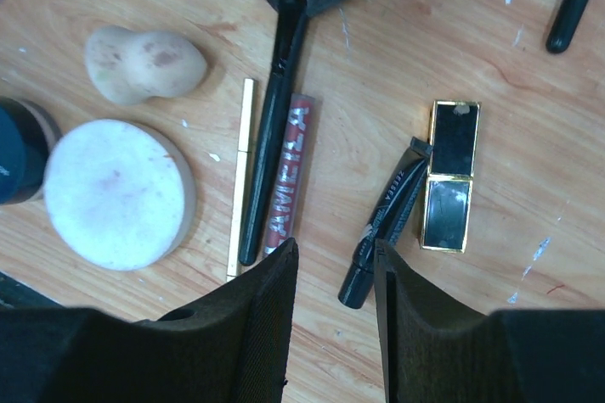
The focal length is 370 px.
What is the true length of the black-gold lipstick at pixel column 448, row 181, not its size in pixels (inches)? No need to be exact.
3
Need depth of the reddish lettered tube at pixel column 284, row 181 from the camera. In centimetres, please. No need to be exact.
20
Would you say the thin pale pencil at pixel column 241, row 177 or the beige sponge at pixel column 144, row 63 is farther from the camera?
thin pale pencil
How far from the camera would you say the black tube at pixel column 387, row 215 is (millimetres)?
186
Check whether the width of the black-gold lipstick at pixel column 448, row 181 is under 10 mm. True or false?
false
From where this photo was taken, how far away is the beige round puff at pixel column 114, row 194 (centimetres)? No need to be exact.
21
